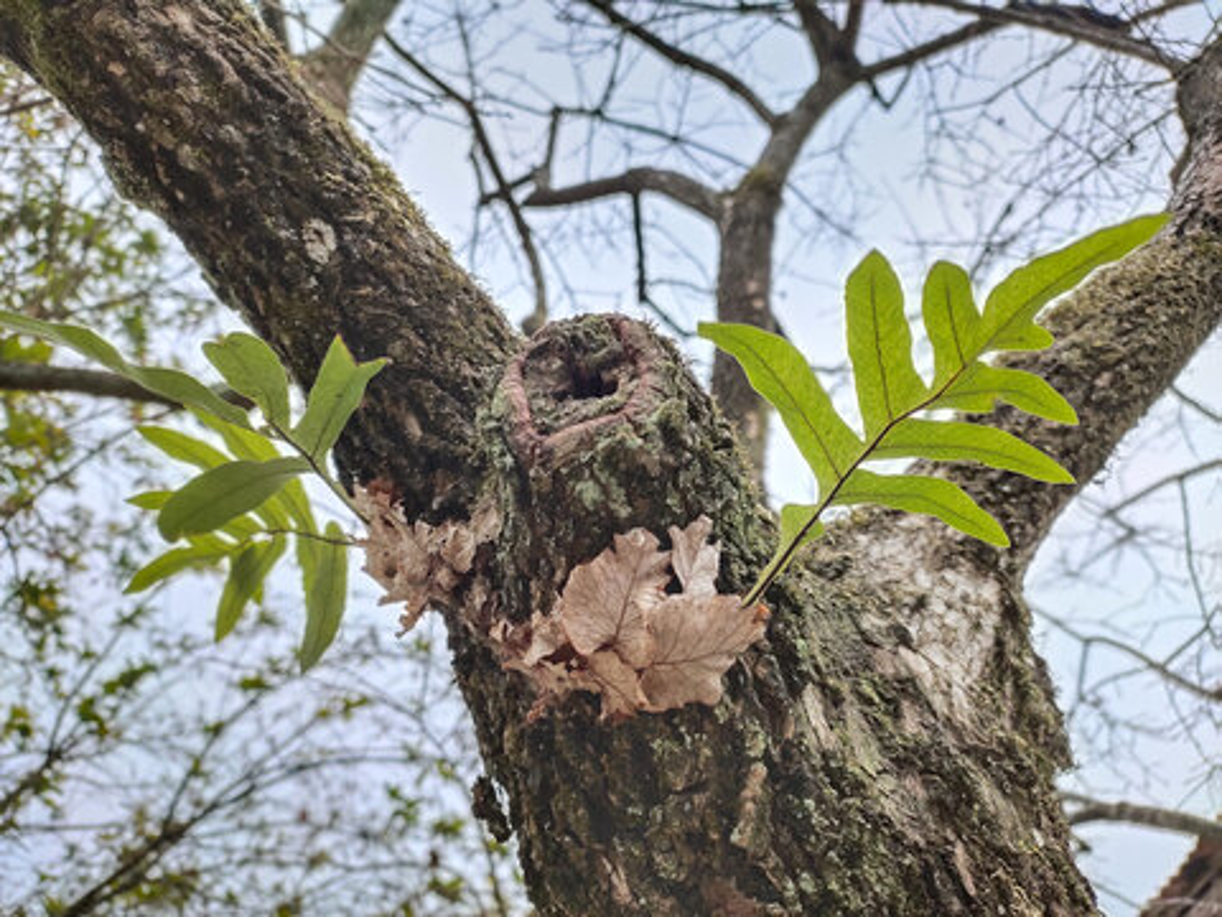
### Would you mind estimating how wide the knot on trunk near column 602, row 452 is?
6.5 in

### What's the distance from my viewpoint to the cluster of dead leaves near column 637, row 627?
31.1 in

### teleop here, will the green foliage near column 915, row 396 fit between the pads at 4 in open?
No

